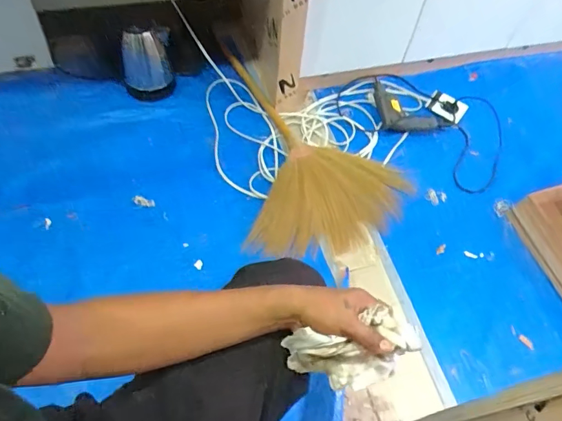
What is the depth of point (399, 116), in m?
1.351
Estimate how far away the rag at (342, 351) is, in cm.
53.8
